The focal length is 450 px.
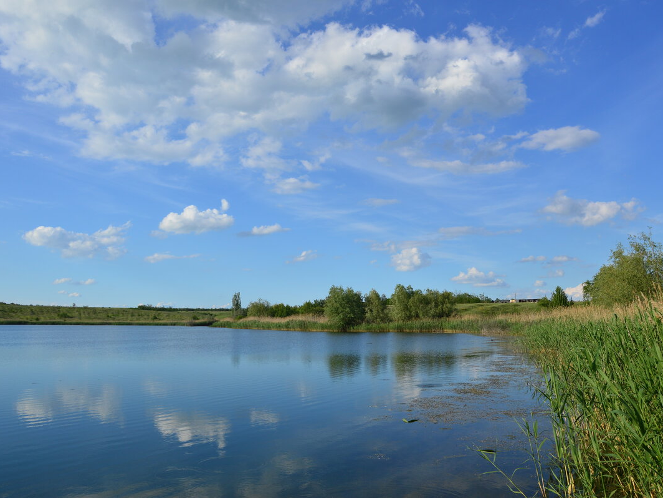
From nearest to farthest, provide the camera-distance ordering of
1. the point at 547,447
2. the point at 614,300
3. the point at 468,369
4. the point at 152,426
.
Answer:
1. the point at 547,447
2. the point at 152,426
3. the point at 468,369
4. the point at 614,300

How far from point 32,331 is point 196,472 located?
55139 mm

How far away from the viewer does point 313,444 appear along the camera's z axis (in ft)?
26.7

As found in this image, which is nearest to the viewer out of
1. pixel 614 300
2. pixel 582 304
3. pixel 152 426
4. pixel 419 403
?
pixel 152 426

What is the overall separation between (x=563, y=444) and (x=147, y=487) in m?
5.36

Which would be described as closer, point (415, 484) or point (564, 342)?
point (415, 484)

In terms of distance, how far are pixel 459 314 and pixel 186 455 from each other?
191 ft

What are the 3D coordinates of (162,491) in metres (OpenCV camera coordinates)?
(-2.23, 3.21, 6.03)

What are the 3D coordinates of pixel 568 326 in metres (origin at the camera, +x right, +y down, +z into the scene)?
(8.74, 2.87, 16.38)

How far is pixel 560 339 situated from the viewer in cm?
1450

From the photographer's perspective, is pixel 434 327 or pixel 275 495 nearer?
pixel 275 495

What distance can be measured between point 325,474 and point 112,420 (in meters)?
5.92

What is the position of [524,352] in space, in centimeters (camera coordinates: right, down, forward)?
(981, 527, 2259)

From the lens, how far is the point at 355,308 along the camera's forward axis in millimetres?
55938

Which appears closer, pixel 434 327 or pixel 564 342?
pixel 564 342

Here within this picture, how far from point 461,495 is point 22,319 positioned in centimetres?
9104

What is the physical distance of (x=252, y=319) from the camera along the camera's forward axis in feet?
225

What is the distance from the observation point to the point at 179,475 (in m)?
6.65

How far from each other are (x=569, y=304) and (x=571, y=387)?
53419mm

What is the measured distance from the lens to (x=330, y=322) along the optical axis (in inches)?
2163

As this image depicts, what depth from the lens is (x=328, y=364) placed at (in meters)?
20.7

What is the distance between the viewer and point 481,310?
239 feet

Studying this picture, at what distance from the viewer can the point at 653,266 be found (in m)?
30.2
